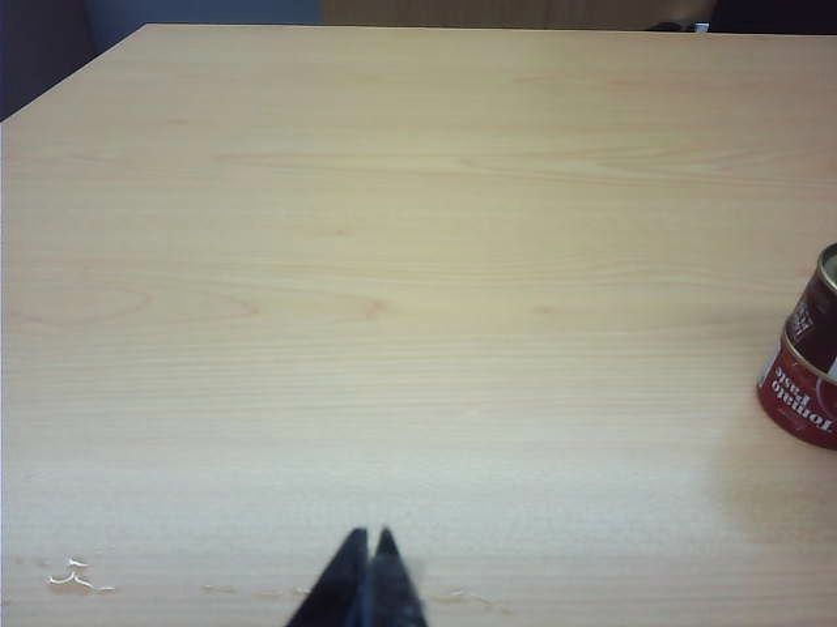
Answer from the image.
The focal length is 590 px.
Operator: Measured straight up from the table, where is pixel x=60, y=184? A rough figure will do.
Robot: 0 cm
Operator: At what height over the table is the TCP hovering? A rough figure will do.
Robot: 12 cm
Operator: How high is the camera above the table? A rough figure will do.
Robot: 20 cm
